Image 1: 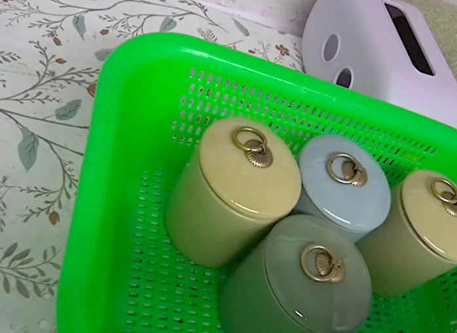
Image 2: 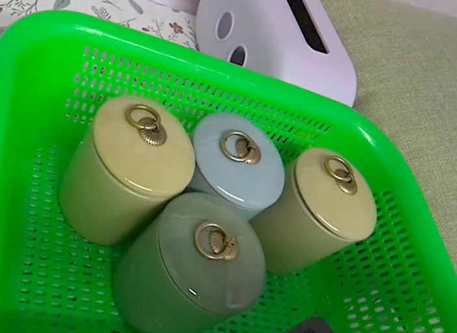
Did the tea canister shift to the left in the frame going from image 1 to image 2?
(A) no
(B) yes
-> B
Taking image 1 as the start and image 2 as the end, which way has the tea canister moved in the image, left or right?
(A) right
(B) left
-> B
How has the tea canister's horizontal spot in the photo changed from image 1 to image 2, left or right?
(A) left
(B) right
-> A
